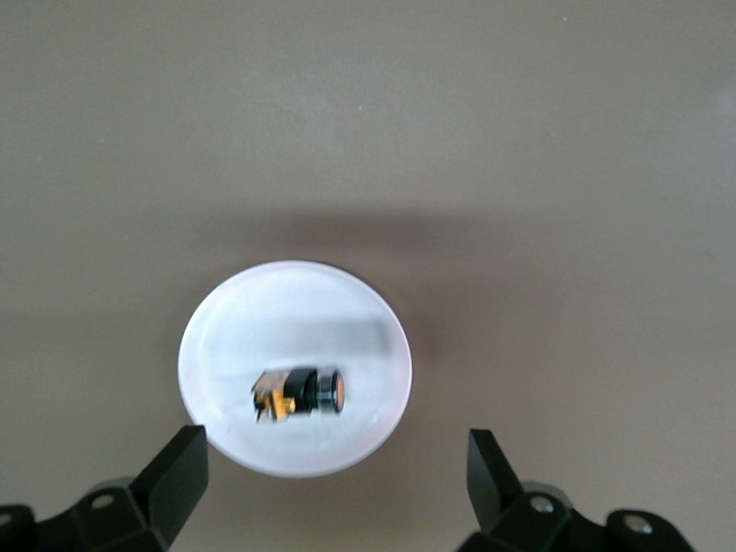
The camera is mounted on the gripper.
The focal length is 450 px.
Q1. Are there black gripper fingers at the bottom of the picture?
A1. Yes, there are two.

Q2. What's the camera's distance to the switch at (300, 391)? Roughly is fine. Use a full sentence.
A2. Seen from the camera, the switch at (300, 391) lies at a depth of 34 centimeters.

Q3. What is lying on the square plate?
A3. The plate is round, not square.

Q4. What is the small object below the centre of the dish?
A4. It is a small black, orange and clear component that looks like a push-button switch.

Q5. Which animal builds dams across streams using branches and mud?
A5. The beaver.

